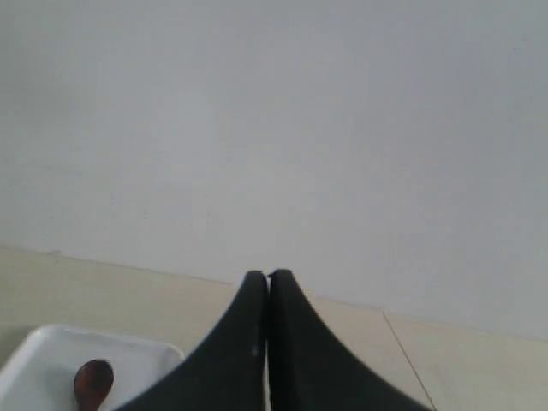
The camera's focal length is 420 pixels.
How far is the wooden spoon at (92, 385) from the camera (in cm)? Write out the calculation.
True span ≈ 3.9 cm
Endpoints: (74, 385), (111, 385)
Apparent span = 111 - 74 = 37 px
Distance = focal length × true span / apparent span = 420 × 3.9 / 37 = 44.3 cm
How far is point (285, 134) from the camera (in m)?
0.645
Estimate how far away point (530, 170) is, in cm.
68.4
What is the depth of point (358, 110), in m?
0.634
